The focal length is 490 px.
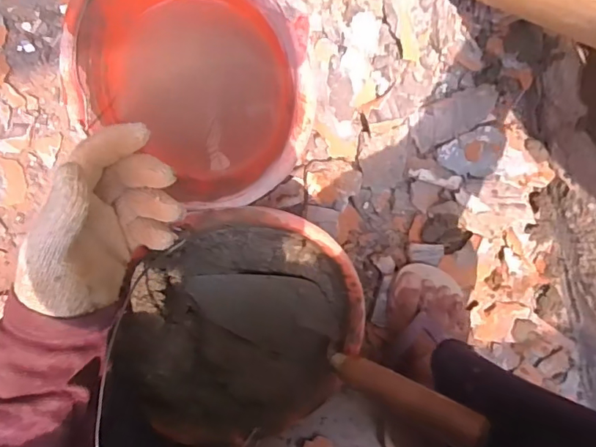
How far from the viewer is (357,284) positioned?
460mm

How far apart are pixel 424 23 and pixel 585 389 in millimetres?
499

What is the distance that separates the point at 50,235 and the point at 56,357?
88 millimetres

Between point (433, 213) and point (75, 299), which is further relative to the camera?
point (433, 213)

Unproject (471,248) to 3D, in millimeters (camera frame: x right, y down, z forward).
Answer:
(210, 30, 639)

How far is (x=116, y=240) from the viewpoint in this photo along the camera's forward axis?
0.351 m

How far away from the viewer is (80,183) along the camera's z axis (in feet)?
0.865

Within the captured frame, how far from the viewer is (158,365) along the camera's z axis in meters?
0.464

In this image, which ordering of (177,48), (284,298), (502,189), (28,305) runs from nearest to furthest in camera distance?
(28,305) < (284,298) < (177,48) < (502,189)

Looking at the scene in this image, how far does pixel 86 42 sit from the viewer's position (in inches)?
17.58

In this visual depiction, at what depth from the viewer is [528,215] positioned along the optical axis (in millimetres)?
629

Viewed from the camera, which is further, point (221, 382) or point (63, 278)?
point (221, 382)

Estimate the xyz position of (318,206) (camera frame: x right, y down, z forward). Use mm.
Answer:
(23, -21, 606)

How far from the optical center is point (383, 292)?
0.633 m

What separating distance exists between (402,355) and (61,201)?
455mm

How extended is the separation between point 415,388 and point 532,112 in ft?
1.312

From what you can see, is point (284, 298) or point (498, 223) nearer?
point (284, 298)

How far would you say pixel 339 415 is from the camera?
0.652m

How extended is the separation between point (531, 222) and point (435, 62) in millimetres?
226

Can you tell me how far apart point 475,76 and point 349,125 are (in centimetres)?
17.6

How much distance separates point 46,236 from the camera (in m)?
0.267

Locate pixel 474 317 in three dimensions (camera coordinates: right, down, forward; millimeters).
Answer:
(219, 118, 658)

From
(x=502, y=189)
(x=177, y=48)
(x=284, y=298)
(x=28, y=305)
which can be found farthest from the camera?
(x=502, y=189)
